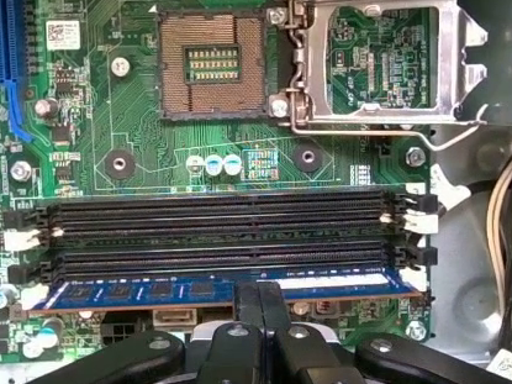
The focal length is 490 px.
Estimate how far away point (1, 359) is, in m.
0.199
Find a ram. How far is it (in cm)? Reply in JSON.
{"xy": [147, 292], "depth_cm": 18.2}
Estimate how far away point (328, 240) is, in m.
0.194
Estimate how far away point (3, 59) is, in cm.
18.1
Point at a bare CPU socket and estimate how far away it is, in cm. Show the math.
Position in the image: (215, 64)
Edge pixels: (212, 12), (212, 119)
Size in pixels = 119 - 12 = 107 px
Physical size: about 4.1 cm
Distance from the camera = focal length * physical size / size in pixels = 490 * 4.1 / 107 = 18.8 cm
